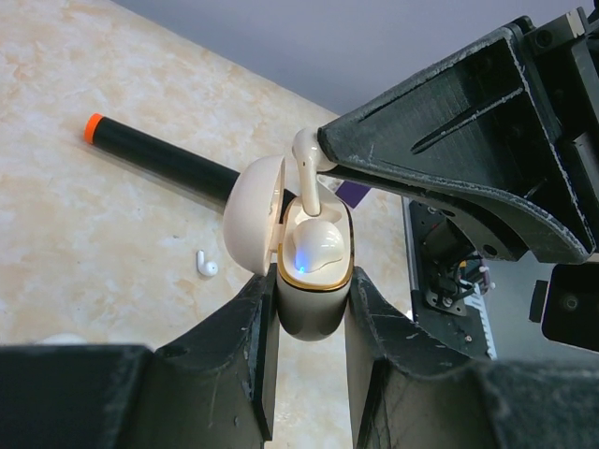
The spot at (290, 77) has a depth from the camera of 0.746 m.
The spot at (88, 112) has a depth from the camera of 0.472 m.
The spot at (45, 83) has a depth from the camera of 0.468 m.
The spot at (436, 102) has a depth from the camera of 0.150 m.
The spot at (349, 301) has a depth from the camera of 0.114 m.
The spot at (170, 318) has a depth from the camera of 0.371 m.
